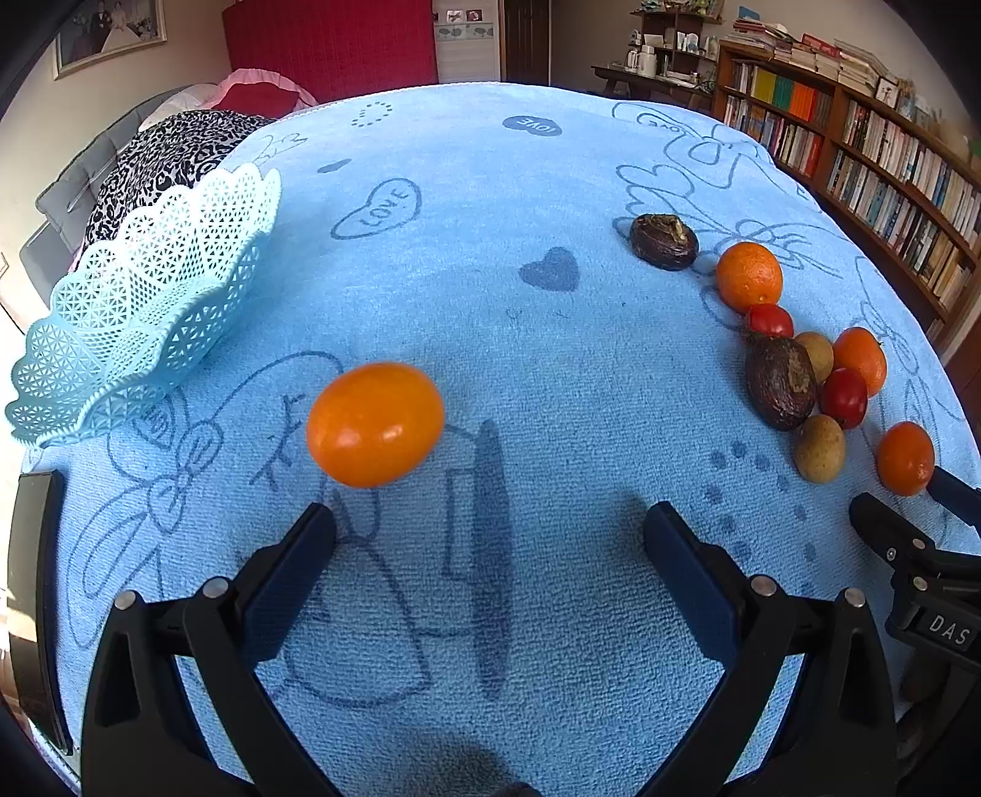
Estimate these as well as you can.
1. I need the width of the glossy tomato. (in centimeters) Number only.
4.3
2. Camera-to-glossy tomato range in centimeters? Number only.
9.8
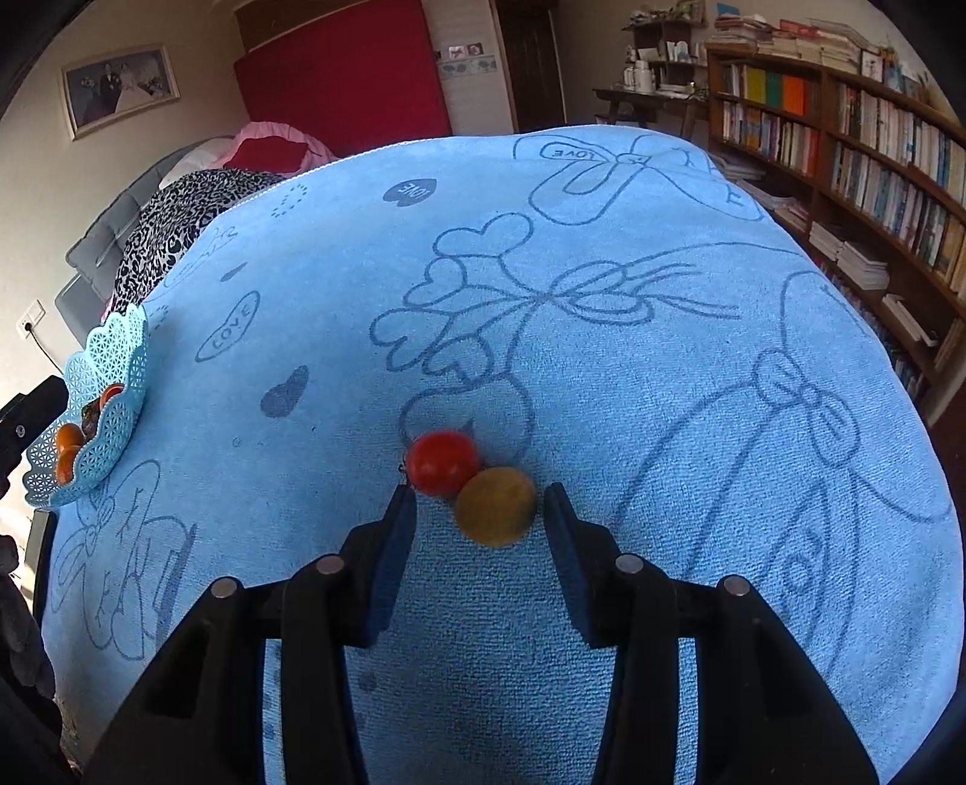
3. I need the width of the yellow-brown fruit. (in centimeters) Number only.
2.5
4. Camera-to-yellow-brown fruit range in centimeters? Number only.
10.8
